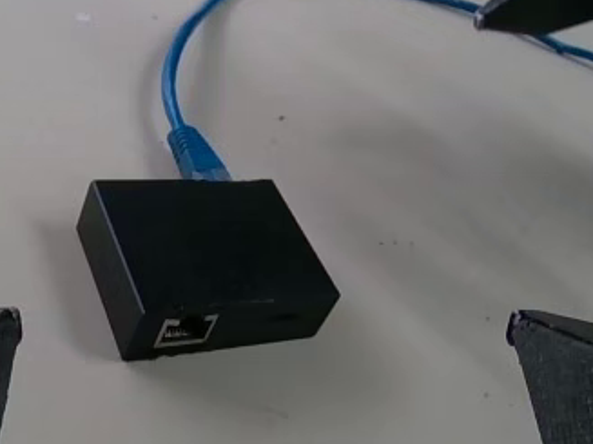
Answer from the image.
The estimated width of the small black box is 5.7 cm.
